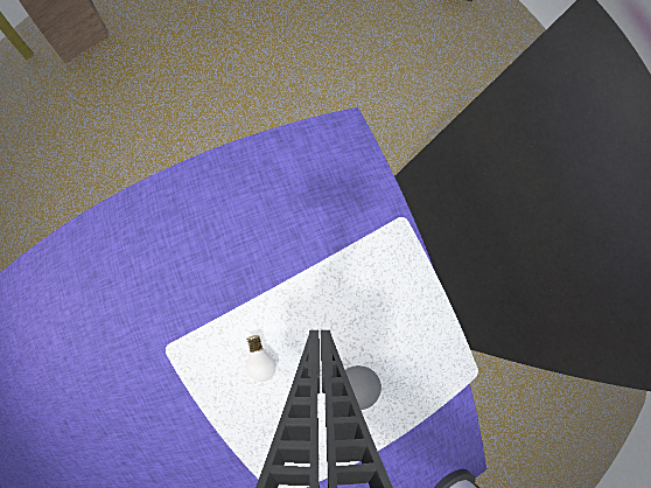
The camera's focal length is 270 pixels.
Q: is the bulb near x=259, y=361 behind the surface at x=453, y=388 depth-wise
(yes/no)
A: No
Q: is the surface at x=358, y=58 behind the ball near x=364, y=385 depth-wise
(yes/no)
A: Yes
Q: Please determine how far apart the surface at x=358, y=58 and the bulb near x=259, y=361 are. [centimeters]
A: 144.2 centimeters
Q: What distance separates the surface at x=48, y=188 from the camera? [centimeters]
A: 79.7 centimeters
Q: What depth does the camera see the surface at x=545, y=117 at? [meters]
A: 0.345 meters
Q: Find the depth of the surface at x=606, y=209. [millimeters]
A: 284 millimeters
